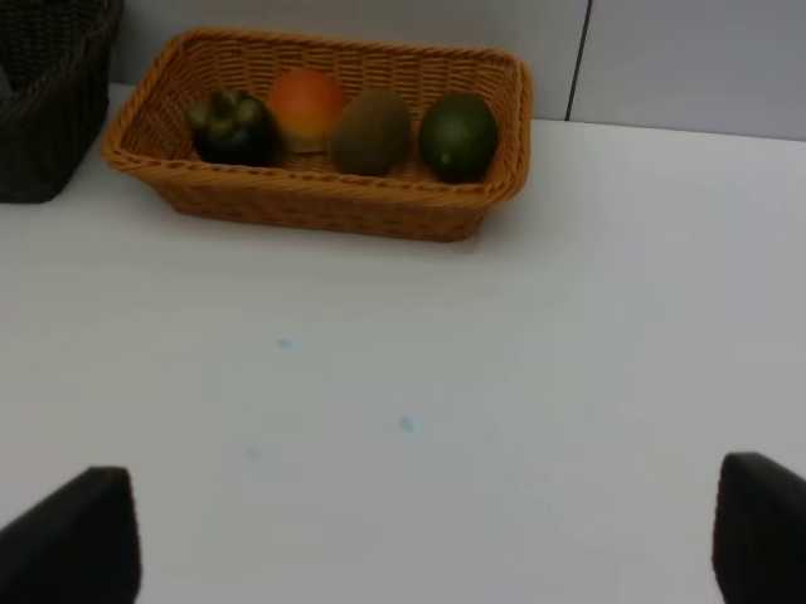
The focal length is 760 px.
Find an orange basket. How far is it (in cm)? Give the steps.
Pixel: (304, 194)
Edge pixels: (116, 118), (529, 150)
Apparent span = sqrt((529 - 116)^2 + (150 - 118)^2) = 414 px
Physical span: about 29.6 cm
Depth = focal length * physical span / apparent span = 760 * 29.6 / 414 = 54.3 cm
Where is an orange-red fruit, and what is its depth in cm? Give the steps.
Pixel: (306, 103)
Edge pixels: (285, 145), (320, 71)
Apparent span = sqrt((320 - 285)^2 + (145 - 71)^2) = 82 px
Physical span: about 6.6 cm
Depth = focal length * physical span / apparent span = 760 * 6.6 / 82 = 61.2 cm
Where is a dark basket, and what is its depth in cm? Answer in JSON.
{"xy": [54, 40], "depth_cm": 68.2}
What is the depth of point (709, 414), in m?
0.47
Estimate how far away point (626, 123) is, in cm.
68.5
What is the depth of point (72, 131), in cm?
59.3
